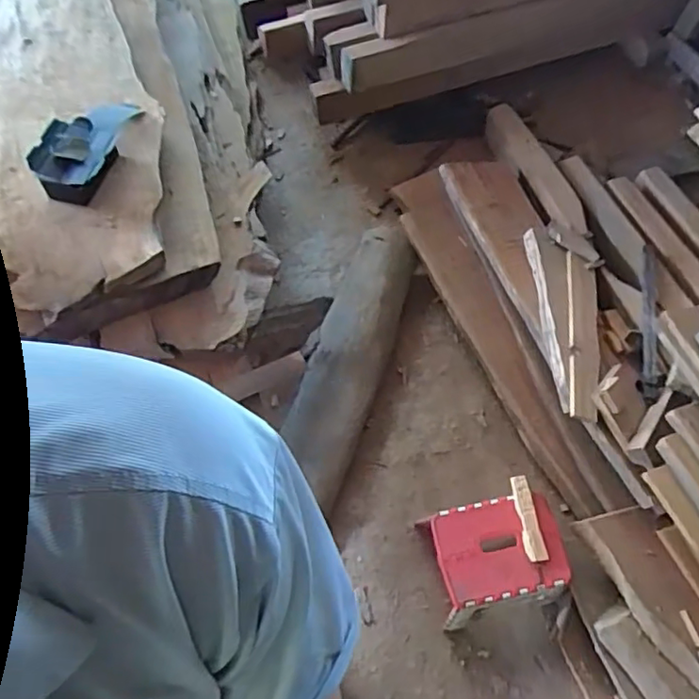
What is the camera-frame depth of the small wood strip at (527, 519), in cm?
131.8
